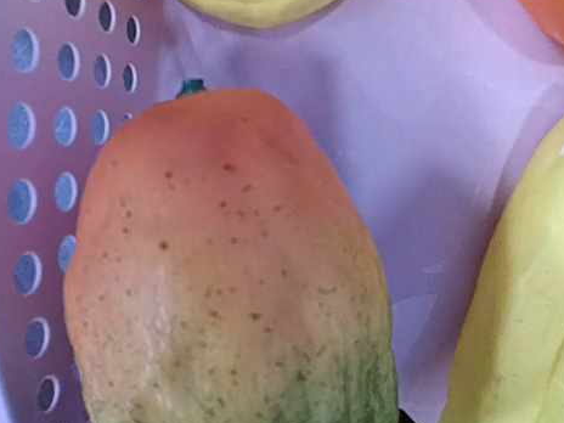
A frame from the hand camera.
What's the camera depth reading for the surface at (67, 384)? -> 0.084 m
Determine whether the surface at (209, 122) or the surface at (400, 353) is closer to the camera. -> the surface at (209, 122)
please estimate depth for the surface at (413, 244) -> 0.135 m
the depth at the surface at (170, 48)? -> 0.128 m
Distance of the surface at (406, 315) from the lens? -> 0.140 m
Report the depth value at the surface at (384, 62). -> 0.126 m
